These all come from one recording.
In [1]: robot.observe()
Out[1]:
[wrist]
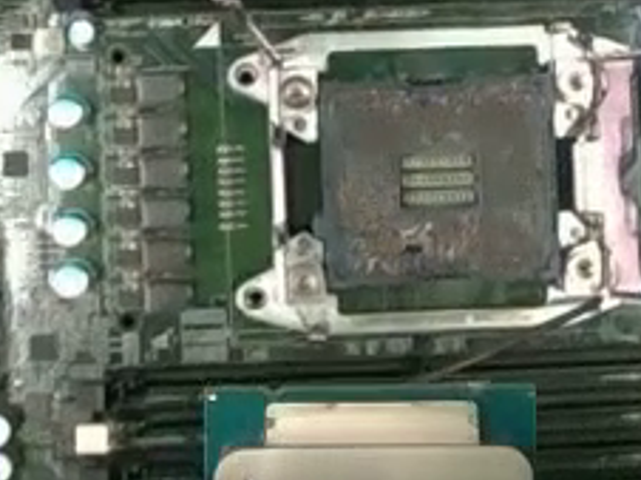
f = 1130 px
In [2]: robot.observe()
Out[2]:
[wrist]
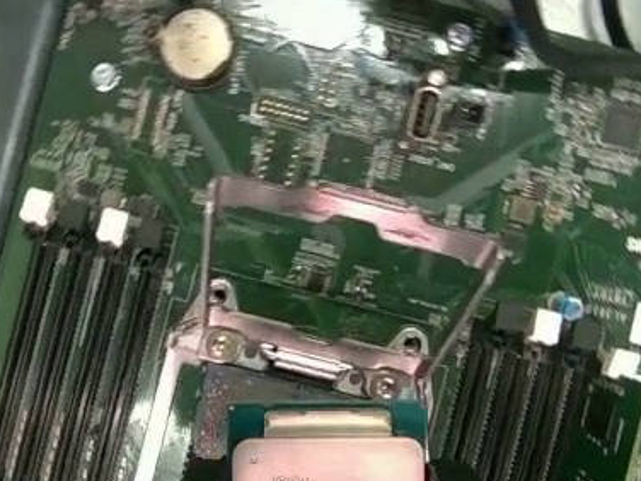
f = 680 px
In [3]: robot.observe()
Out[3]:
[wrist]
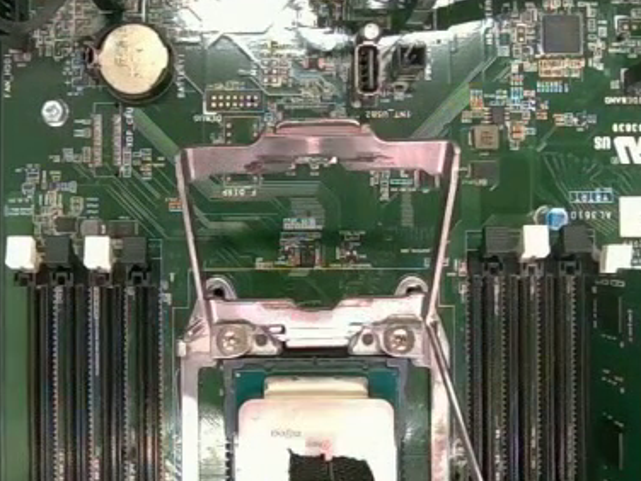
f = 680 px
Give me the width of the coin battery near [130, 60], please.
about 2.1 cm

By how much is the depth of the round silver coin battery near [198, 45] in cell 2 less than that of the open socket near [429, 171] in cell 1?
9.6 cm

